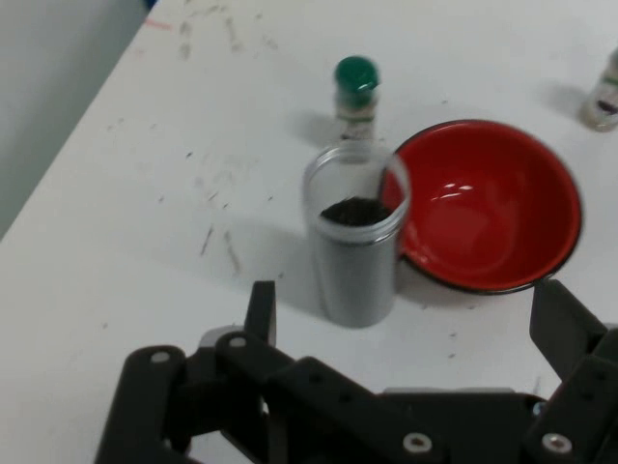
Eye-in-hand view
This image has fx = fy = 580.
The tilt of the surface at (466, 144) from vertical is 29°.
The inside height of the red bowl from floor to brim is 0.057 m.
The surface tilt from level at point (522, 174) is 61°.
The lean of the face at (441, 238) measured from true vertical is 88°.
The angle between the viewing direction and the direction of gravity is 26°.
